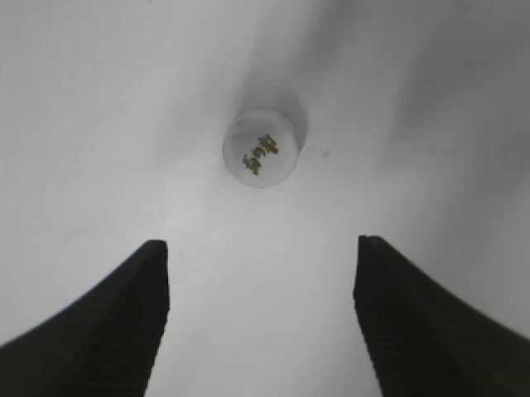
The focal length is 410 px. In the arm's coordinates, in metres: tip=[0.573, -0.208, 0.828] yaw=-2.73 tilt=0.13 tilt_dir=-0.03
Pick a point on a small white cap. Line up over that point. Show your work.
Small white cap: pixel (260, 146)
Where the gripper would land: (273, 206)
Gap right in the picture ≈ -0.004 m
Gap up in the picture ≈ 0.028 m
Picture right, in the arm's axes = (cos(yaw), sin(yaw)) = (cos(-2.73), sin(-2.73)) = (-0.916, -0.400)
Picture up, in the arm's axes = (-sin(yaw), cos(yaw)) = (0.400, -0.916)
Move = gap right · picture right + gap up · picture up = -0.004 · (-0.916, -0.400) + 0.028 · (0.400, -0.916) = (0.015, -0.024) m
New position = tip + move = (0.573, -0.208) + (0.015, -0.024) = (0.588, -0.232) m
Length of the move = √(0.015² + (-0.024)²) = 0.028 m
Lined up to begin with (within 0.02 m)? 0.028 ≥ 0.02, so no
